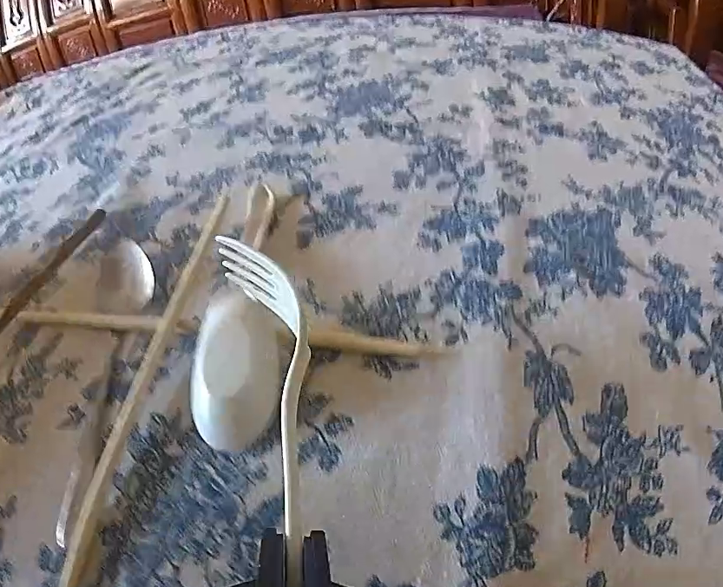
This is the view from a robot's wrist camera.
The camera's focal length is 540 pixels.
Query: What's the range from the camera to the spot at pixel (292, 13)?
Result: 118.8 cm.
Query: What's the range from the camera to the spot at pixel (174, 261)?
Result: 24.6 cm.
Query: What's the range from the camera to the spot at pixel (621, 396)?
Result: 16.6 cm.
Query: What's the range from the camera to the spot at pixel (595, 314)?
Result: 19.5 cm.
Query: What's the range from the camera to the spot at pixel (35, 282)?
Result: 25.3 cm.
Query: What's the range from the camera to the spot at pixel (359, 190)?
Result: 27.4 cm.
